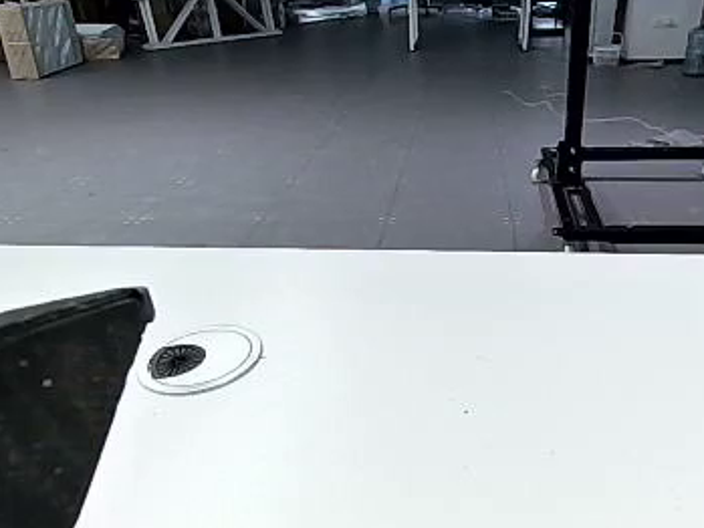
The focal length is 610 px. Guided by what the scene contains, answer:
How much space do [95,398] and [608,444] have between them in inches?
8.79

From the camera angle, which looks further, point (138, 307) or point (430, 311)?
point (430, 311)

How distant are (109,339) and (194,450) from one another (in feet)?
0.641

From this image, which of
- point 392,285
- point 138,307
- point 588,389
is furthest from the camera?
point 392,285

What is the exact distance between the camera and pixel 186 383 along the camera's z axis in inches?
12.31

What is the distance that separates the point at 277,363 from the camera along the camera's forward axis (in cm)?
32.2

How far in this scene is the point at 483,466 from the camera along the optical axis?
9.63 inches

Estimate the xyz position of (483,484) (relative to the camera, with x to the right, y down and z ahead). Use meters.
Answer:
(0.052, 0.087, 0.236)

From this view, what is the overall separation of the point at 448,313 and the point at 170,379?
0.153m

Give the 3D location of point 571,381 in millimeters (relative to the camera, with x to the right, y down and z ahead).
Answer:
(107, 57, 286)

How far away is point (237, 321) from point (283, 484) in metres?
0.133

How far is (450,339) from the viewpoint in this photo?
0.327 m

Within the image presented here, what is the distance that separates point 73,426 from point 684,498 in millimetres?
223

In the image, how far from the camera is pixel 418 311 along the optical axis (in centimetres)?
35.5

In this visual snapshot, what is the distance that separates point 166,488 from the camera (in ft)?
0.829

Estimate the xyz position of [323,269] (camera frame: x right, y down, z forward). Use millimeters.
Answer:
(-18, 3, 414)

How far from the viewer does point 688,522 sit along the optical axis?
0.690ft

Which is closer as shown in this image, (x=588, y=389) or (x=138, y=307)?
(x=138, y=307)

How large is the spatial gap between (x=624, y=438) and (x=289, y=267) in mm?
241

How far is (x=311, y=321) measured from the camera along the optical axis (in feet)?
1.167

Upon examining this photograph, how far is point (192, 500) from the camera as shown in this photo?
246mm

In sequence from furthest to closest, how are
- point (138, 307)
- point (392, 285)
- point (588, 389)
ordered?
1. point (392, 285)
2. point (588, 389)
3. point (138, 307)
